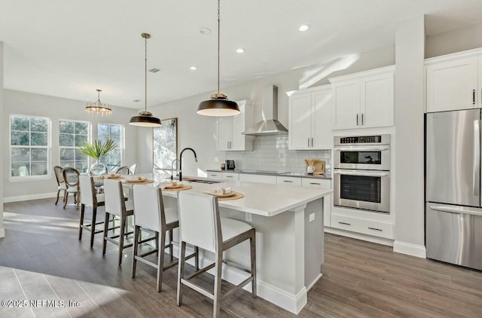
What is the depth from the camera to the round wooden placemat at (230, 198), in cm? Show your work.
Edges: (218, 199), (243, 194)
Real size across the line of sight ≈ 21.9 cm
Apparent size = √((243 − 218)² + (199 − 194)²) = 25 px
Focal length ≈ 240 px
Depth = focal length × real size ÷ apparent size = 240 × 21.9 ÷ 25 = 210.2 cm
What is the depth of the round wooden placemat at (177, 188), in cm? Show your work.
Edges: (163, 190), (191, 186)
Real size across the line of sight ≈ 30.5 cm
Apparent size = √((191 − 163)² + (190 − 186)²) = 28 px
Depth = focal length × real size ÷ apparent size = 240 × 30.5 ÷ 28 = 261.4 cm
